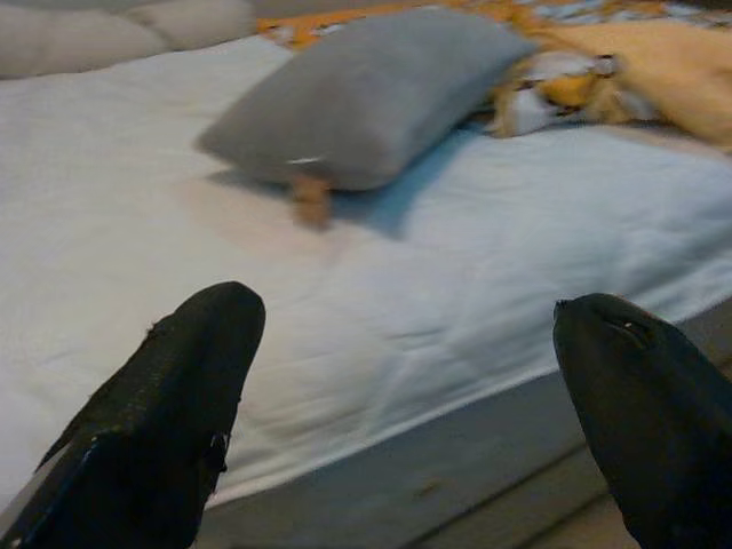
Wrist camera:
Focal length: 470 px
Pixel (166, 88) and pixel (714, 415): which of them is farther from the lens?
Pixel (166, 88).
Quick sanity check: pixel (525, 129) more than 30 centimeters out from the camera? Reply YES or NO.
YES.
From where this photo was taken, how far away is pixel (504, 86)? Answer in centimetres.
About 64.1 centimeters.
how far away is pixel (618, 217) from the camera in this shot
Answer in centimetres.
About 51.5 centimeters.
Based on this photo, what's the distance between pixel (613, 309) and pixel (504, 86)? Answer in centimetres.
About 63.3 centimeters.
how far away is pixel (618, 217) from pixel (166, 88)
Answer in centimetres.
About 83.6 centimeters.
Pixel (578, 349): more than 4.3 centimeters from the lens or not? Reply YES or NO.
YES.
